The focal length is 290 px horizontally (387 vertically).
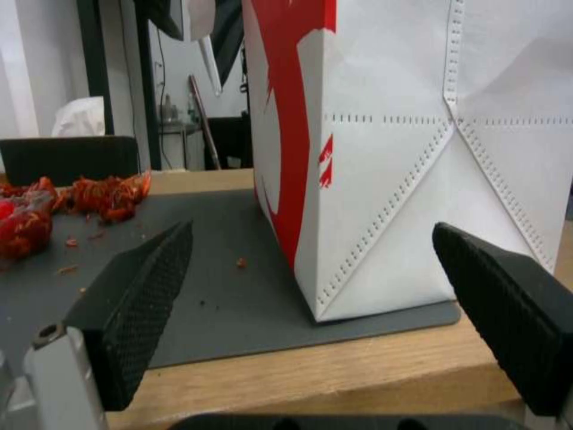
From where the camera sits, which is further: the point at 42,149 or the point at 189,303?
the point at 42,149

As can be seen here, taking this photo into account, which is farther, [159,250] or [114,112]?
[114,112]

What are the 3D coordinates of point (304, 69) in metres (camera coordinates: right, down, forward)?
(0.010, -0.066, 0.174)

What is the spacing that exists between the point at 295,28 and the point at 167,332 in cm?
16.3

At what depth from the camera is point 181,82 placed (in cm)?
257.4

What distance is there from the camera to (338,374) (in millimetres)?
155

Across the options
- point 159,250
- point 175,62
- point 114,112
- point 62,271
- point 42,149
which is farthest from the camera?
point 175,62

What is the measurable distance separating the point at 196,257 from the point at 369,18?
0.214m

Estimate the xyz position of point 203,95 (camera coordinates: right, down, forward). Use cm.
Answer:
(-76.9, -82.7, 266.1)

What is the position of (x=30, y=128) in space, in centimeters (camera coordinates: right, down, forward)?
(-60.4, -15.5, 67.9)

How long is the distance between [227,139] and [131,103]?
158.9 centimetres

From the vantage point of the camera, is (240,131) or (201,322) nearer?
(201,322)

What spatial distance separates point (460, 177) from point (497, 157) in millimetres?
30

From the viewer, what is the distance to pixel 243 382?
5.94 inches

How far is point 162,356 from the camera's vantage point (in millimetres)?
166

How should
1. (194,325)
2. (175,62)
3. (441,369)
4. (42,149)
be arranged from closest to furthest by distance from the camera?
(441,369) < (194,325) < (42,149) < (175,62)

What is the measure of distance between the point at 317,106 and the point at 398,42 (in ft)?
0.174

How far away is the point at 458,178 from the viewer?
191mm

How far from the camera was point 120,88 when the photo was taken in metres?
1.002

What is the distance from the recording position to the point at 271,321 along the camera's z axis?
194 millimetres

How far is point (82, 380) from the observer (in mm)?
64

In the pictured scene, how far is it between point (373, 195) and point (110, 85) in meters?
1.008

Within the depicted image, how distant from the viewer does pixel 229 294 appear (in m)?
0.225
